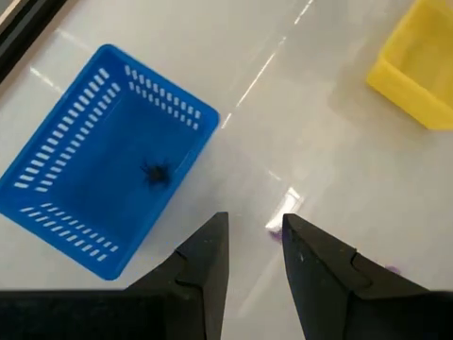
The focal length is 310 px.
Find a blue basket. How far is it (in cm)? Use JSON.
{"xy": [125, 122], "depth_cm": 29.0}
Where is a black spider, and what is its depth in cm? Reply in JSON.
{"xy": [156, 171], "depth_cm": 28.7}
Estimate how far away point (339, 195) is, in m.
0.302
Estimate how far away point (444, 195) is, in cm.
31.0
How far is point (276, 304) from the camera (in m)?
0.286
